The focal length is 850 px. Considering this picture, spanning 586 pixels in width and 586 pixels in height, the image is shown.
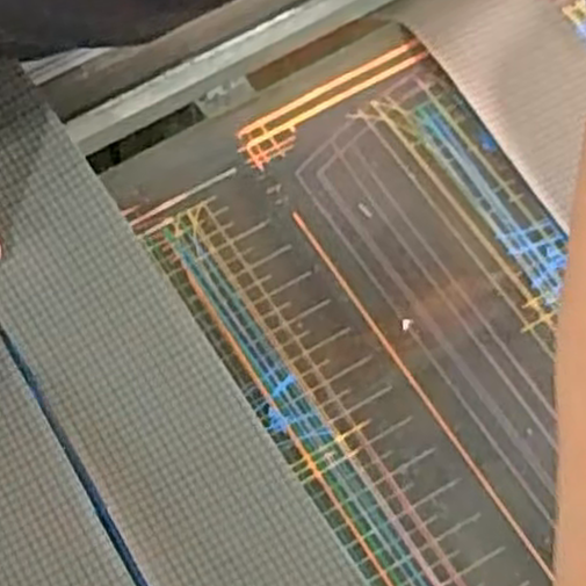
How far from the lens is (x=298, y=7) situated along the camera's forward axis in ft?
1.862

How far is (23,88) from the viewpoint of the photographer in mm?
468

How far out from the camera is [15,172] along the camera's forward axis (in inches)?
18.14

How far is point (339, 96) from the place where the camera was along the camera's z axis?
54.6cm

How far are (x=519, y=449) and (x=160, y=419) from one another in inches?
7.38

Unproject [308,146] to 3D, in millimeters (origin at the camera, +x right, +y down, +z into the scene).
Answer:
(7, -85, 529)

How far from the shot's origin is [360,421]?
0.454 meters

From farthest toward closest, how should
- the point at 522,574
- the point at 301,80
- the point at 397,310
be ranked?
the point at 301,80, the point at 397,310, the point at 522,574

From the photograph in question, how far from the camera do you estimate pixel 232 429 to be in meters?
0.436

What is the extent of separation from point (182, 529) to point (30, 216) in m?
0.188

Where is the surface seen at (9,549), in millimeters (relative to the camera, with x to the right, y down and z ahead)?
(-144, 130, 407)

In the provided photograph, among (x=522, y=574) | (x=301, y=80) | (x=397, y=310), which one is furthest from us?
(x=301, y=80)

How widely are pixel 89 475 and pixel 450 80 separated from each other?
322 millimetres

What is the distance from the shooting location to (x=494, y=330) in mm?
484

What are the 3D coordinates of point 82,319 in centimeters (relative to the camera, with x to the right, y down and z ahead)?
(-11.4, 1.4, 45.3)

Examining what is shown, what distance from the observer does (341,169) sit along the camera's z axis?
1.716ft

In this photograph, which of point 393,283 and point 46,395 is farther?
point 393,283

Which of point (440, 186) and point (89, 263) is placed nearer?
point (89, 263)

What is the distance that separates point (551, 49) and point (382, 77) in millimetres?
102

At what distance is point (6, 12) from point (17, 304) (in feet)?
0.480

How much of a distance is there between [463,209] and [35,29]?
0.255 metres

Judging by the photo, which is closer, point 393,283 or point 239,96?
point 393,283

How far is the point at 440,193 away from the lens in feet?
1.712
